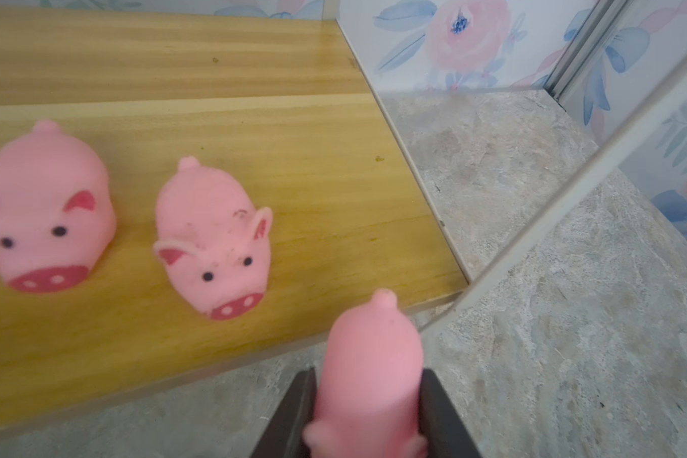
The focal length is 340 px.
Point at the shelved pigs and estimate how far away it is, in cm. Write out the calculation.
Pixel: (212, 240)
Opposite edges: (158, 195), (266, 288)
Size in pixels = √((266 − 158)² + (288 − 195)²) = 143 px
Physical size ≈ 4.4 cm
Distance = focal length × physical size ÷ size in pixels = 340 × 4.4 ÷ 143 = 10.5 cm
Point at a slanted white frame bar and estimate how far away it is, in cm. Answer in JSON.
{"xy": [621, 149], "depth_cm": 7.6}
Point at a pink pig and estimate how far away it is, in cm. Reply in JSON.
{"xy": [372, 344], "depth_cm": 8.4}
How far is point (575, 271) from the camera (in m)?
0.366
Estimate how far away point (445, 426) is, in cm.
7.2
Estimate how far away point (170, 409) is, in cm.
22.2
